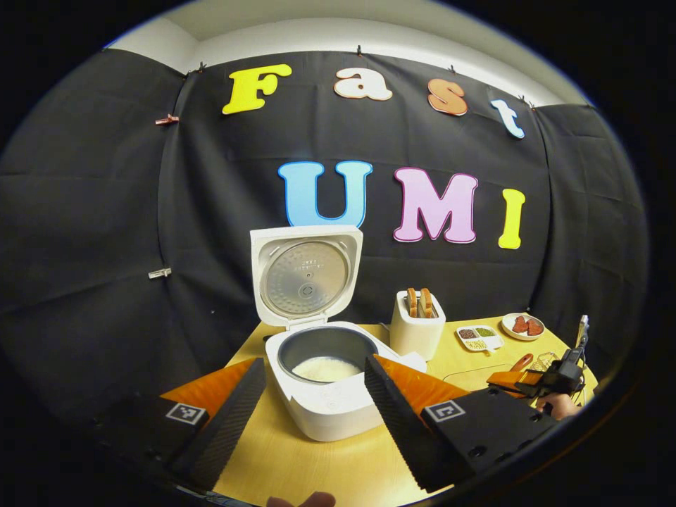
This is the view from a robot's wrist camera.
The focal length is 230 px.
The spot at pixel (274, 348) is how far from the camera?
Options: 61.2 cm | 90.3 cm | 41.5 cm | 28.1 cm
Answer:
41.5 cm
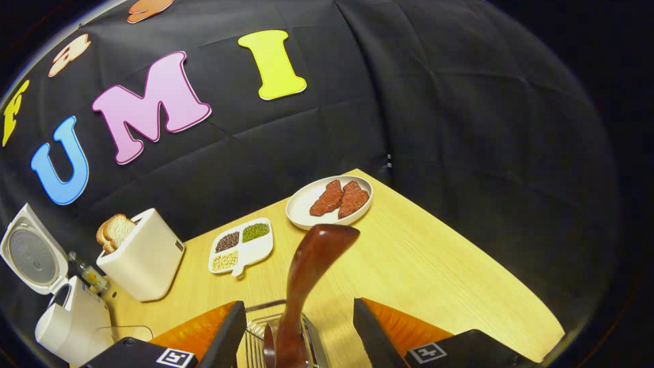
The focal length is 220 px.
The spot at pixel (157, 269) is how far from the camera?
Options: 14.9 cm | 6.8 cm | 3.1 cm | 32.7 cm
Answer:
32.7 cm
